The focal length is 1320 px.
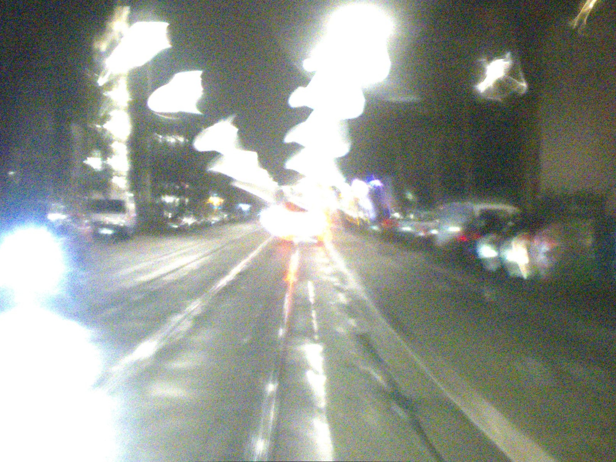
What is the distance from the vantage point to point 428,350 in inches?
556

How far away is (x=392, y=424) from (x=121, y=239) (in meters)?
56.5

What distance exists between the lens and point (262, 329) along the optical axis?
15.8 meters

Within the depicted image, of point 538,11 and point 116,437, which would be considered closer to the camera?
point 116,437

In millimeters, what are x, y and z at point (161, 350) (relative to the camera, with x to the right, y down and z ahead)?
(-1496, 1216, 13474)

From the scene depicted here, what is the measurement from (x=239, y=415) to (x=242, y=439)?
3.69 ft

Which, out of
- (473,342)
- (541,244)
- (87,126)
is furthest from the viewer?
(87,126)

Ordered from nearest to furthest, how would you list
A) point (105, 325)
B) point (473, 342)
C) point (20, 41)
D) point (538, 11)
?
point (473, 342), point (105, 325), point (538, 11), point (20, 41)

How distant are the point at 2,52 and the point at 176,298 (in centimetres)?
2198

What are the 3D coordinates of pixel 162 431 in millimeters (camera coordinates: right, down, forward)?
(-986, 1348, 8936)

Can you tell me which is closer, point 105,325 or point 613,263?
point 105,325

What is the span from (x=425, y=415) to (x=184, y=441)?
82.5 inches

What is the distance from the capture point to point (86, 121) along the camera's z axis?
59834mm

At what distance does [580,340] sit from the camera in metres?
16.2

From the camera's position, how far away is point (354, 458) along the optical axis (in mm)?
8055

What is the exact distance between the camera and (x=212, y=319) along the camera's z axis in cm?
1746

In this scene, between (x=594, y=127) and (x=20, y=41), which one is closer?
(x=20, y=41)

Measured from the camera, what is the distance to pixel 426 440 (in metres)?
8.65

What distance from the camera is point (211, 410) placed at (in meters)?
9.63

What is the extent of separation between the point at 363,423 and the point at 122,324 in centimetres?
790

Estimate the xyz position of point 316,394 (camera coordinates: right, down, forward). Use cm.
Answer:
(7, 131, 1068)

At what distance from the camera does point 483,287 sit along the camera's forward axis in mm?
27221

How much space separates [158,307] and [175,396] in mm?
9323
